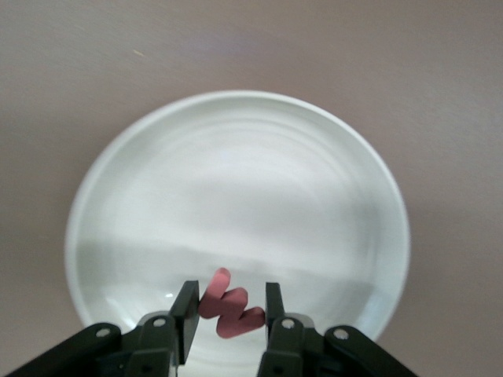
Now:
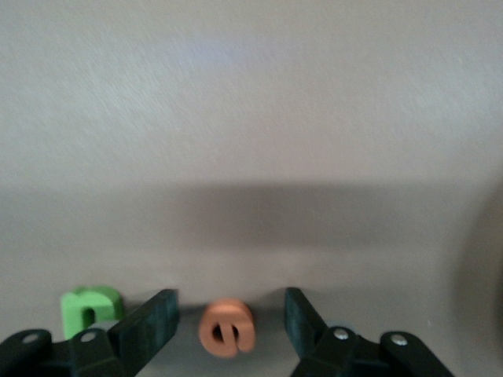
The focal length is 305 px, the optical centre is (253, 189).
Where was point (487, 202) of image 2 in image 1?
[96, 148]
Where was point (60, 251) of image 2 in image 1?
out of view
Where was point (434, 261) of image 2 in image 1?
[47, 185]
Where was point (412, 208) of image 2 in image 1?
[30, 138]
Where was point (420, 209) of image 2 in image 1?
[37, 140]
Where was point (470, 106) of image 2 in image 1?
[86, 65]
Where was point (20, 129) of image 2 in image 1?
out of view
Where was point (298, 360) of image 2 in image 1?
on the gripper
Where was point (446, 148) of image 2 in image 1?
[63, 95]
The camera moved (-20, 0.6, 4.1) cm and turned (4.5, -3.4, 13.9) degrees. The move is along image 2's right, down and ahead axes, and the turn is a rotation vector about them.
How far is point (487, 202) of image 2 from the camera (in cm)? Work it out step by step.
In image 1: (96, 148)
Lens distortion: small
With the camera's turn undone = (96, 148) rotated by (-4.5, 3.4, -13.9) degrees = (116, 208)
Disparity in x = 116 - 487 = -371 px
Pixels from centre = 116 - 253 = -137 px
Depth = (focal length * move right - pixels from centre * move ahead) / disparity = (305 * (-20) - (-137) * 4.1) / (-371) = (-6100 - (-561.7)) / (-371) = -5538.3 / (-371) = 14.9 cm
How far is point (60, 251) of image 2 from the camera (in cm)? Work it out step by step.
In image 1: out of view, so can't triangulate
Depth: about 14.0 cm
